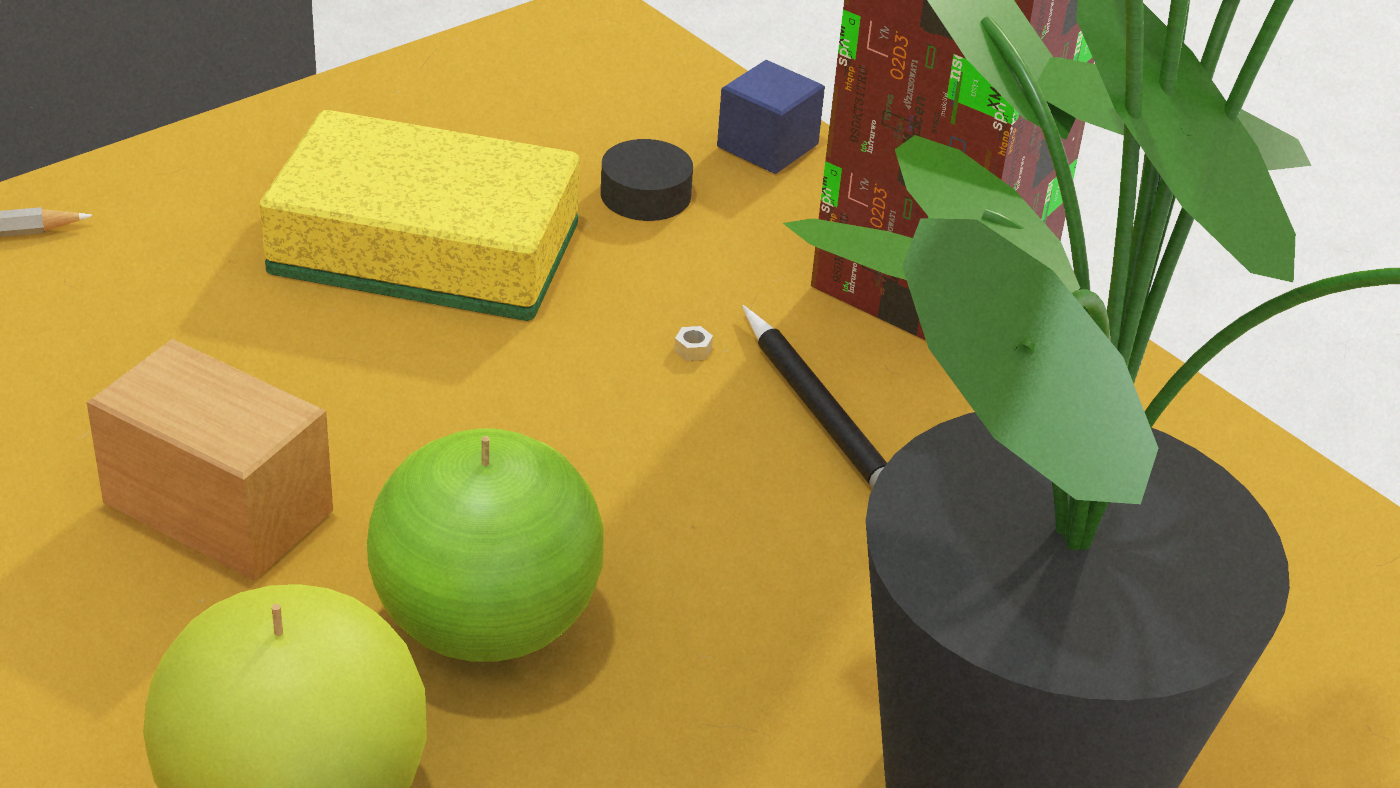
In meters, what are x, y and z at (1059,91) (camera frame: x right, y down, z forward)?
(0.097, -0.082, 0.568)

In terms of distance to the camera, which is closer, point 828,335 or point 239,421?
point 239,421

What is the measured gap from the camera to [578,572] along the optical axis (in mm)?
657

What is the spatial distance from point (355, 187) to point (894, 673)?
0.34 m

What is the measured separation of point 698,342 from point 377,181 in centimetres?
14.2

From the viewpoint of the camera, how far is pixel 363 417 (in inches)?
30.50

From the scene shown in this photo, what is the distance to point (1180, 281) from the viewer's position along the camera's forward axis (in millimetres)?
2017

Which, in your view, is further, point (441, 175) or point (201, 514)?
point (441, 175)

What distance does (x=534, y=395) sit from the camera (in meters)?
0.79

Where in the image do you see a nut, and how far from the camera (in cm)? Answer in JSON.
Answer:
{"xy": [693, 343], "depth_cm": 82.0}

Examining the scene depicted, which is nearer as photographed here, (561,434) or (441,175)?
(561,434)

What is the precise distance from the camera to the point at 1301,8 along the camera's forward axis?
2.45 meters

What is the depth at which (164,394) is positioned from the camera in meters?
0.70

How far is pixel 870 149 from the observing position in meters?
0.80

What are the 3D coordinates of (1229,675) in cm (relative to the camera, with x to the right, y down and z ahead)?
(13.9, 7.4, 55.5)

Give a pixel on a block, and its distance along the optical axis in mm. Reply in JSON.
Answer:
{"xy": [212, 457], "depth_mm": 682}

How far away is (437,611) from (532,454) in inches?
2.27

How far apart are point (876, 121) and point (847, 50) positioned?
0.095 feet

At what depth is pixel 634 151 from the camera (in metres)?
0.89
